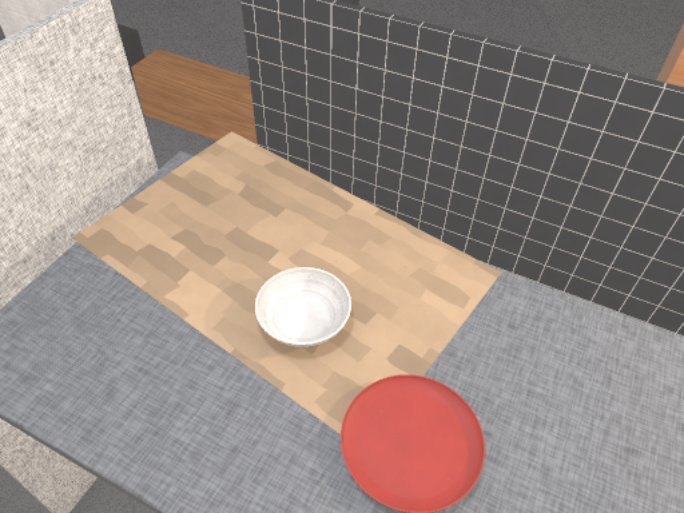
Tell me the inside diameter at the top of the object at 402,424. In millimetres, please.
181

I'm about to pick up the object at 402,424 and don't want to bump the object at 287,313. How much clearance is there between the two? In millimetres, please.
86

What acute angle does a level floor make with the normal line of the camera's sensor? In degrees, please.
48

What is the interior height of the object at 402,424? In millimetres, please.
11

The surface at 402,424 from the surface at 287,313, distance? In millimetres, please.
242

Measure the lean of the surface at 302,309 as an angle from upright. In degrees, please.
90

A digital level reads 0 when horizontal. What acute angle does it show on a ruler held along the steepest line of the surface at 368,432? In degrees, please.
0

